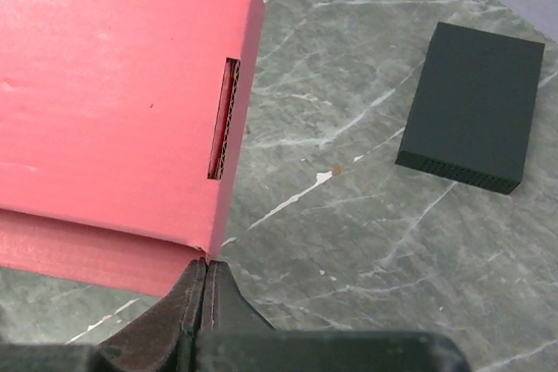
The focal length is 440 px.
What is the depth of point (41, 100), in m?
0.134
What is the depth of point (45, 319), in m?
0.384
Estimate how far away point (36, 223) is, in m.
0.164
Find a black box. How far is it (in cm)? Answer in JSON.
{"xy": [471, 109], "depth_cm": 39.6}
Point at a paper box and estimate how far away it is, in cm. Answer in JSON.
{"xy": [58, 176], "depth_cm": 13.5}
